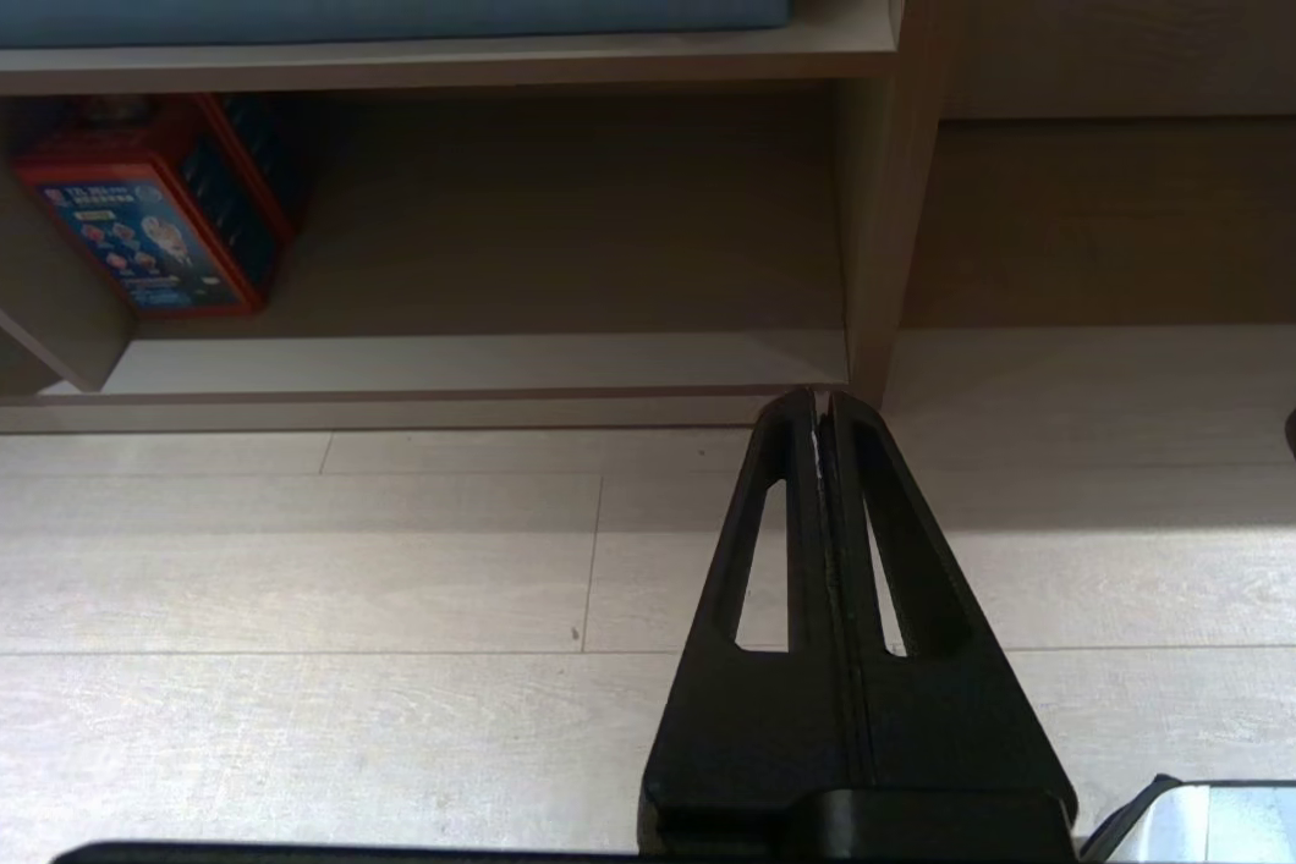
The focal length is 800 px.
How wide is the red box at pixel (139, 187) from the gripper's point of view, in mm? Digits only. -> 164
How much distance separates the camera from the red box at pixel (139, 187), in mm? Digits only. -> 737
